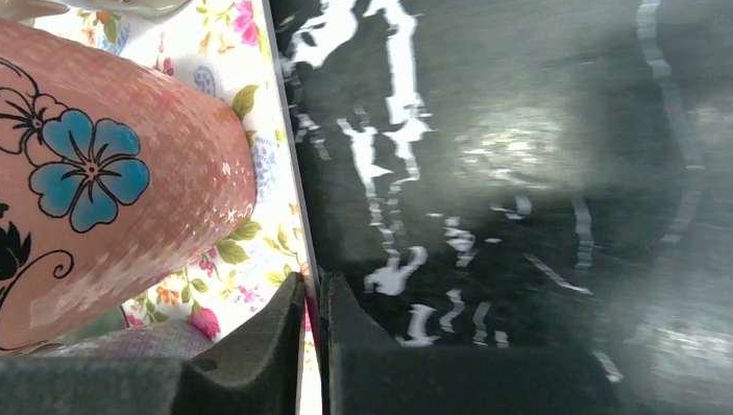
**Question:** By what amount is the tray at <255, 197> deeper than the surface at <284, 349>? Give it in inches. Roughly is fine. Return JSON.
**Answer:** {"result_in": 3}

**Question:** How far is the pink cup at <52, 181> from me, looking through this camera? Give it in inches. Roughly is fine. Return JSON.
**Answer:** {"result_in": 3}

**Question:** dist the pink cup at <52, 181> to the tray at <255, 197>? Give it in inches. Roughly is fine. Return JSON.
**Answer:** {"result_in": 3}

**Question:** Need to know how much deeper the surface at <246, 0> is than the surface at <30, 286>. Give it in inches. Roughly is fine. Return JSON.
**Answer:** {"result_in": 3}

